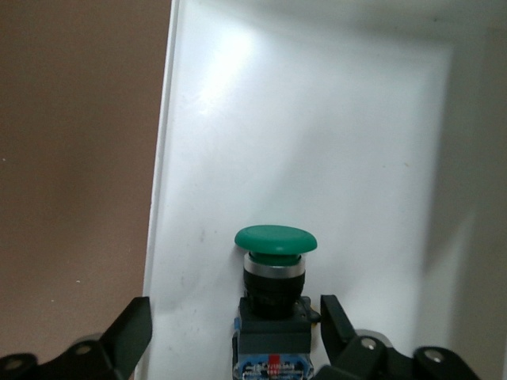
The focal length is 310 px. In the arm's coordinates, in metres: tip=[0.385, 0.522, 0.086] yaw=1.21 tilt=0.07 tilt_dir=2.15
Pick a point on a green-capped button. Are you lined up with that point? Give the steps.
Green-capped button: at (272, 245)
Where the gripper would land: (235, 302)
Gap right in the image ≈ 0.017 m
Gap up in the image ≈ 0.039 m
Image right, in the arm's axes = (cos(yaw), sin(yaw)) = (cos(1.21), sin(1.21)) = (0.353, 0.936)
Image up, in the arm's axes = (-sin(yaw), cos(yaw)) = (-0.936, 0.353)
Move = gap right * image right + gap up * image up = 0.017 * (0.353, 0.936) + 0.039 * (-0.936, 0.353) = (-0.031, 0.030) m
Target = tip + move = (0.385, 0.522) + (-0.031, 0.030) = (0.354, 0.552) m
Distance to move = sqrt((-0.031)^2 + 0.030^2) = 0.043 m
Lined up (within 0.02 m)? 0.043 >= 0.02, so no
